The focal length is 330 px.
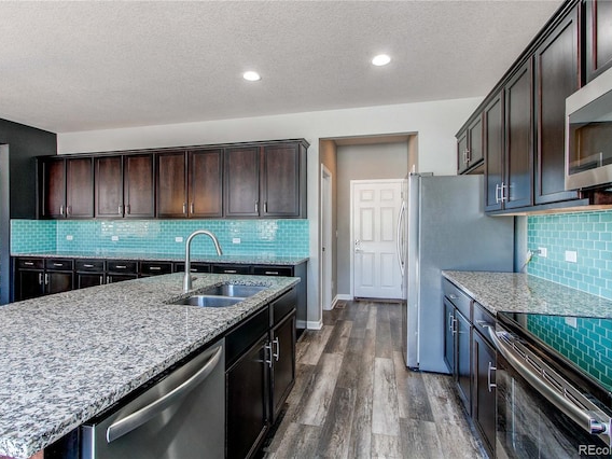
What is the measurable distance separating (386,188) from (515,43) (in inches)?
119

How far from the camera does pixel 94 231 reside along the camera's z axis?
4969mm

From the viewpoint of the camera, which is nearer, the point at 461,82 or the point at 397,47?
the point at 397,47

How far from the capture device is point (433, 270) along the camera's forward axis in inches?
113

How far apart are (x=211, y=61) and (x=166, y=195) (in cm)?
202

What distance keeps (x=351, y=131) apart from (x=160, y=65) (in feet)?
7.17

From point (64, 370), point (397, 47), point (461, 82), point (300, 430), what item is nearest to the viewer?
point (64, 370)

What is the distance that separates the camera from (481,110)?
281 centimetres

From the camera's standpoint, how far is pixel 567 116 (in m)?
1.48

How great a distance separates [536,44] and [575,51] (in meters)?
0.45

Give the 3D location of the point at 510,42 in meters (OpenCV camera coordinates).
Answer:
(1.55, -1.42, 2.53)

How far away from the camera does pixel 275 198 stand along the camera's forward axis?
3906 millimetres

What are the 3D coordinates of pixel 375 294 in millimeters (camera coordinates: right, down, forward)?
(1173, 1104, 5622)

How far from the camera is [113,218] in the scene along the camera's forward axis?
177 inches

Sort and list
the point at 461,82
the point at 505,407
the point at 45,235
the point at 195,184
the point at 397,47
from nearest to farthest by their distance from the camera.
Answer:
the point at 505,407
the point at 397,47
the point at 461,82
the point at 195,184
the point at 45,235

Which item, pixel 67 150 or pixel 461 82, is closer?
pixel 461 82

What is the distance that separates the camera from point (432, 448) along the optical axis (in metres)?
1.91

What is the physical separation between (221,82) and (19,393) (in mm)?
3089

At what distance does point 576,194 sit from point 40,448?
6.57 ft

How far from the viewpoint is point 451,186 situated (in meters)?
2.84

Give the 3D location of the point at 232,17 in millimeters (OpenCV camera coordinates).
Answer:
(-494, -1412, 2208)

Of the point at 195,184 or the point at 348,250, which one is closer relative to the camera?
the point at 195,184

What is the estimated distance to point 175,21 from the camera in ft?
7.35
